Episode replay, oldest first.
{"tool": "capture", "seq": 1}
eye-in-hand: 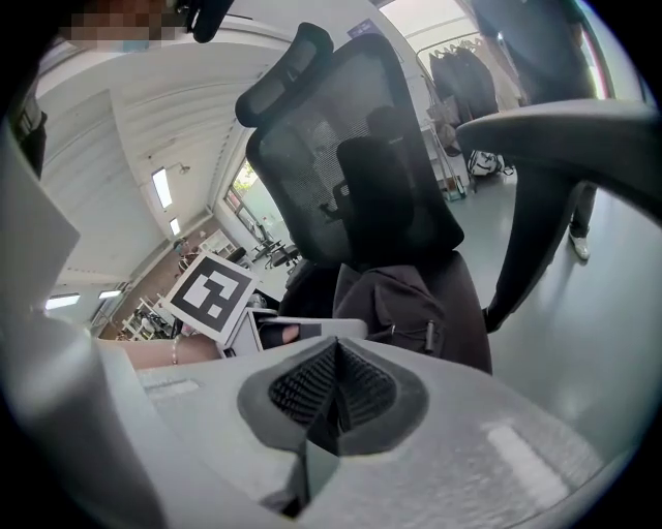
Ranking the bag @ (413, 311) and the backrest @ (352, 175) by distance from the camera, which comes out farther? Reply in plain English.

The backrest lies farther out.

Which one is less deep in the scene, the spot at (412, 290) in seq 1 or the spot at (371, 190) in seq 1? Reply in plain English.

The spot at (412, 290) in seq 1 sits closer.

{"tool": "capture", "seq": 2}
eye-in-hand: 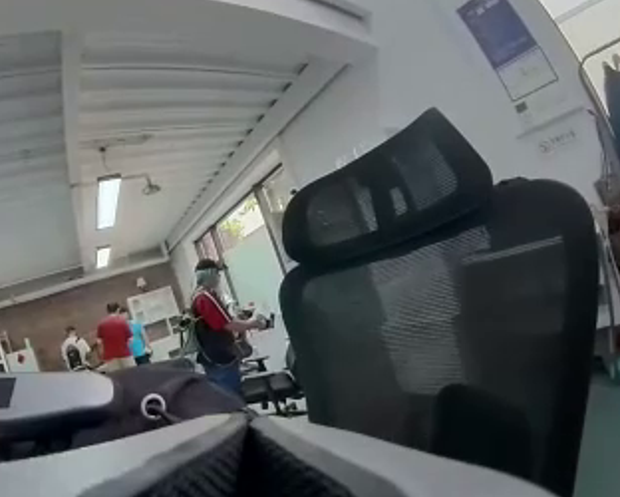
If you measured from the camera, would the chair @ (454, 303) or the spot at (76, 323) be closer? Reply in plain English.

It looks like the chair @ (454, 303) is nearer.

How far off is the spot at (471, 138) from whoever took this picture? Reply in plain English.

Close to 181.0 centimetres.

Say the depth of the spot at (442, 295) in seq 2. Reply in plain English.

Looks like 42.1 centimetres.

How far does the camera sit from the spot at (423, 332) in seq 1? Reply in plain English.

Around 16.7 centimetres.

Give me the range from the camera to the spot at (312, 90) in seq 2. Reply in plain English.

The camera is 253.3 centimetres from the spot at (312, 90) in seq 2.

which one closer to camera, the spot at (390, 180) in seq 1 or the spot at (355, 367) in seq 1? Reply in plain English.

That's the spot at (355, 367) in seq 1.

